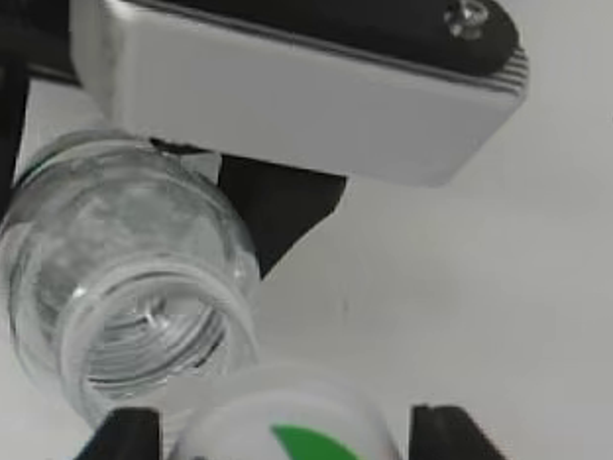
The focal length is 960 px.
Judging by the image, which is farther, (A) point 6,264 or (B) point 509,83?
(A) point 6,264

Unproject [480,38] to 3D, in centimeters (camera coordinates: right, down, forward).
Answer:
(2.7, -2.9, 15.1)

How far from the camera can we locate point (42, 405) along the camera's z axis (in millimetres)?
310

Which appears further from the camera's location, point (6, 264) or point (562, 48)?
point (562, 48)

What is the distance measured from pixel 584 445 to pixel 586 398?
0.060ft

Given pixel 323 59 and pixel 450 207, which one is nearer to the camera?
pixel 323 59

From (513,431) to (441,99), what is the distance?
234 mm

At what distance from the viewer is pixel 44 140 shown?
0.301 meters

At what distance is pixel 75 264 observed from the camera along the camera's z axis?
18.2 cm

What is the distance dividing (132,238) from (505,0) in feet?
0.649

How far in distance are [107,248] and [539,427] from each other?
22.5 cm

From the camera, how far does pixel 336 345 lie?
1.093 feet

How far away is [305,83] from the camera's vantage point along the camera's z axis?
14.2 cm

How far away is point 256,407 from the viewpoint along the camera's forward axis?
0.340 feet

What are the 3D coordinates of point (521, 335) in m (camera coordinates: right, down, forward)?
(0.078, 0.038, 0.350)

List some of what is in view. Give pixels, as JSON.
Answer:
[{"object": "bottle", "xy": [126, 278]}]

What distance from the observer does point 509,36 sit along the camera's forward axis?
0.506 feet

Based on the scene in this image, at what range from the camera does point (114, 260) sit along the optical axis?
0.179 metres
